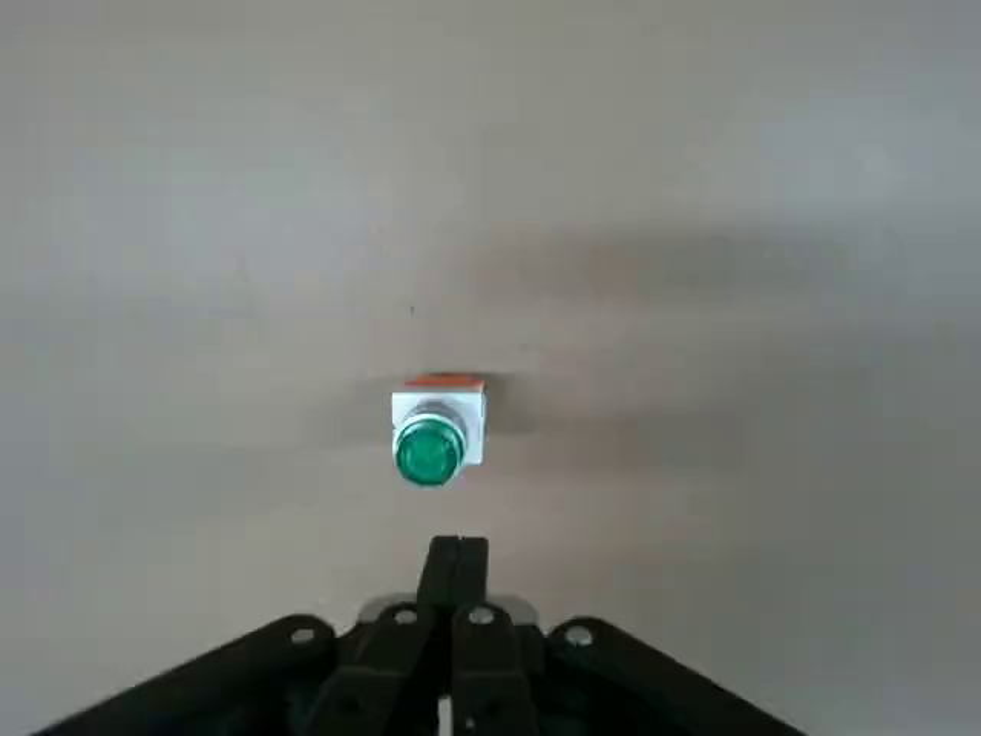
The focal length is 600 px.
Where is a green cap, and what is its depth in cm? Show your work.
Position in the image: (431, 445)
Edges: (394, 450), (463, 450)
Span in pixels = 463 - 394 = 69 px
True span ≈ 2.5 cm
Depth = focal length · true span / span in pixels = 600 · 2.5 / 69 = 21.7 cm
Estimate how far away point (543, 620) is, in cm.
30.7
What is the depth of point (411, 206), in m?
0.263
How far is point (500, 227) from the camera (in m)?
0.265
